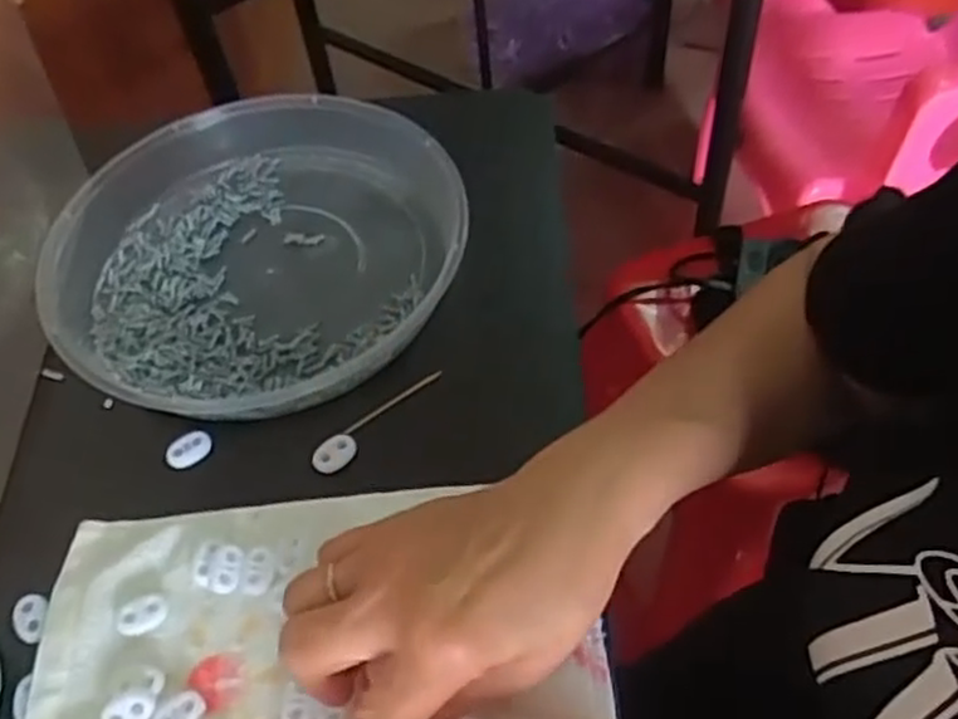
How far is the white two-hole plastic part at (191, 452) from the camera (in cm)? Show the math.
Edges: (167, 465), (210, 436)
Actual size ~ 2.6 cm
Size in pixels = sqrt((210 - 167)**2 + (465 - 436)**2) = 52 px
Focal length ~ 870 px
Distance = focal length * actual size / size in pixels = 870 * 2.6 / 52 = 43.5 cm
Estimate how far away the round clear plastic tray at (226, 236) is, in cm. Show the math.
Edges: (37, 258), (463, 255)
Actual size ~ 24.4 cm
Size in pixels = sqrt((463 - 37)**2 + (258 - 255)**2) = 426 px
Distance = focal length * actual size / size in pixels = 870 * 24.4 / 426 = 49.8 cm
